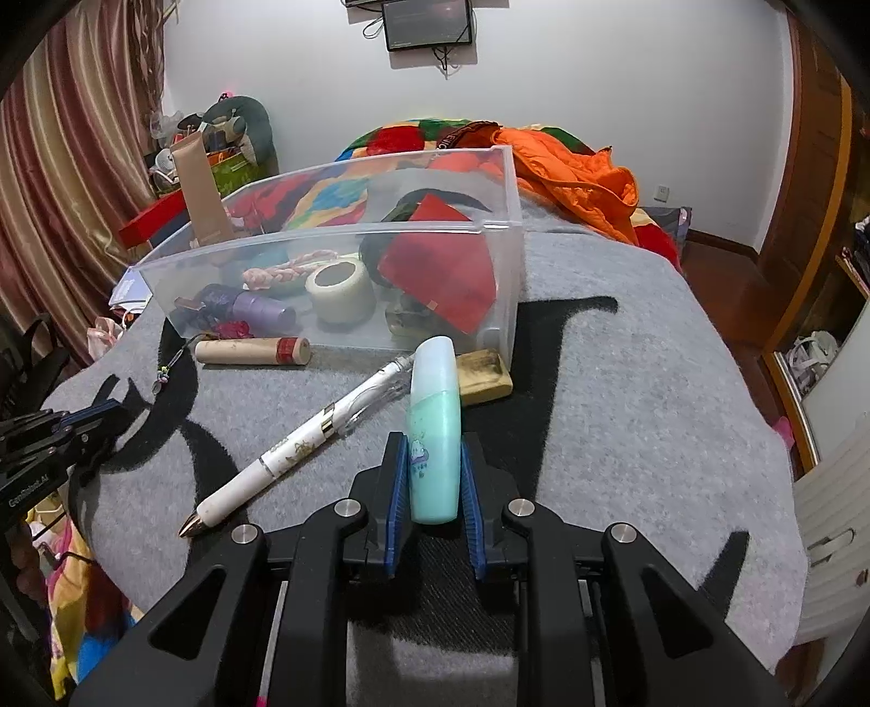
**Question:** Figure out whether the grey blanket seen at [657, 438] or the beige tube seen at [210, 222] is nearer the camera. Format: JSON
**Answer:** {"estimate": "grey blanket"}

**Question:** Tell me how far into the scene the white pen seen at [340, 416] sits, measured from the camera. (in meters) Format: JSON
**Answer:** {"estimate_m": 0.140}

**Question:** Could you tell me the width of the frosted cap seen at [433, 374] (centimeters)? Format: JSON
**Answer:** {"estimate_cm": 1.7}

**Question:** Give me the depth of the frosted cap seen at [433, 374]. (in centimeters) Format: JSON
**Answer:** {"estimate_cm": 12.6}

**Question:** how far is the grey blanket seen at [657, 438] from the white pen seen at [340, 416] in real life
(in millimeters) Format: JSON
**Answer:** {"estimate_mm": 143}

